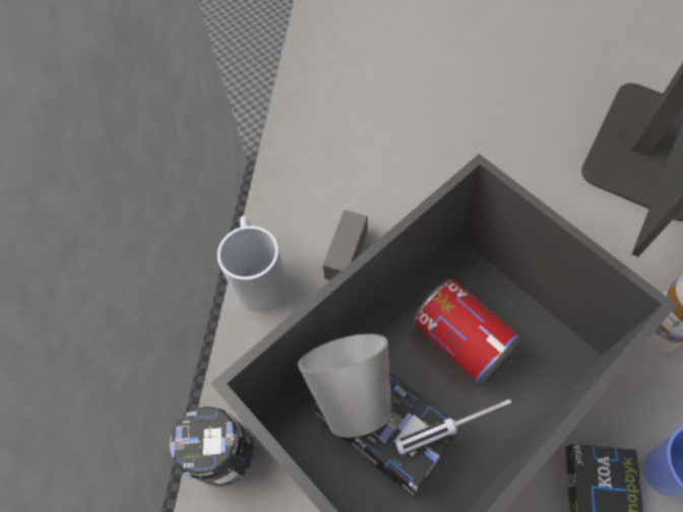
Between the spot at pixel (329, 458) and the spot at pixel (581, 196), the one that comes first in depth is the spot at pixel (329, 458).
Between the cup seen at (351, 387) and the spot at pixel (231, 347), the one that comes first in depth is the cup seen at (351, 387).
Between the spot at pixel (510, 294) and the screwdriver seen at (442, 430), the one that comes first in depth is the screwdriver seen at (442, 430).
